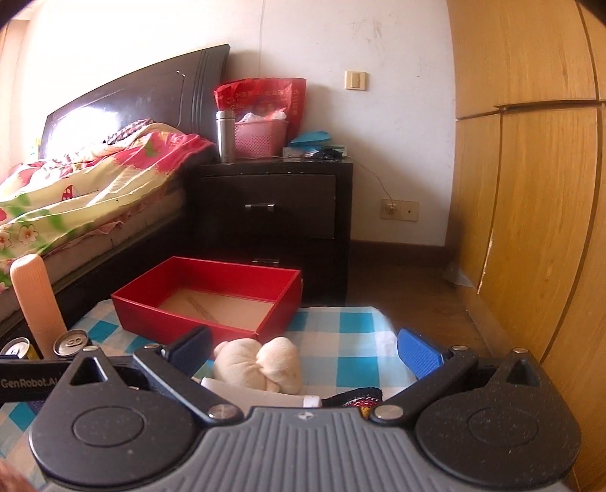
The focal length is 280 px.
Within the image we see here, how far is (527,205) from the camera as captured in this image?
1.706ft

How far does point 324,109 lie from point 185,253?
2.623 ft

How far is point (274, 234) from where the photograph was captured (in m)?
0.876

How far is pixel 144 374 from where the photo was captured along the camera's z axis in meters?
0.074

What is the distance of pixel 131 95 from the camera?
103.2 centimetres

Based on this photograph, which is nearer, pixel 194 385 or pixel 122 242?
pixel 194 385

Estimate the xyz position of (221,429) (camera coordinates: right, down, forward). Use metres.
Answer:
(-0.018, 0.035, 0.050)

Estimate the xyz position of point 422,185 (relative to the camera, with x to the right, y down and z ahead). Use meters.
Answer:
(0.511, -0.337, 1.118)

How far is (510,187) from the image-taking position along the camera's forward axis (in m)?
0.601

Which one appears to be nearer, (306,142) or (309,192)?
(309,192)

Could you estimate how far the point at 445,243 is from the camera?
1176 millimetres

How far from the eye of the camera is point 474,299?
0.842 metres

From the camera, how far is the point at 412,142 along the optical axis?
105.4 cm

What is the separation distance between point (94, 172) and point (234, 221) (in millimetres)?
505

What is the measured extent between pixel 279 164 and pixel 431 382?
80.4 centimetres

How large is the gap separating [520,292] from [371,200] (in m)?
0.761

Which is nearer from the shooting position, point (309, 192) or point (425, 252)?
point (309, 192)

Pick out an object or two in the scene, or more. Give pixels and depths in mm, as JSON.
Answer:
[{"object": "wardrobe", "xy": [530, 189], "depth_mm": 501}, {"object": "headboard", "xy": [124, 103], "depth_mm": 1045}]
